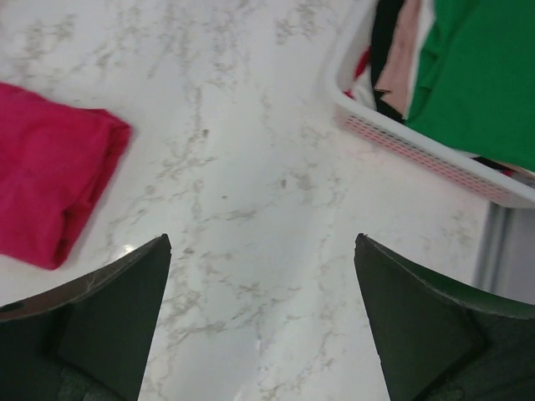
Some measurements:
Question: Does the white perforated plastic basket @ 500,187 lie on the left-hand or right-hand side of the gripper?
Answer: The answer is right.

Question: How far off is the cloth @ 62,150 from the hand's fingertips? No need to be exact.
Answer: The fingertips are 0.35 metres from the cloth @ 62,150.

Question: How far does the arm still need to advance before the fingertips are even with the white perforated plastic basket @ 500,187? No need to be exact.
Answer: Approx. 0.16 metres.

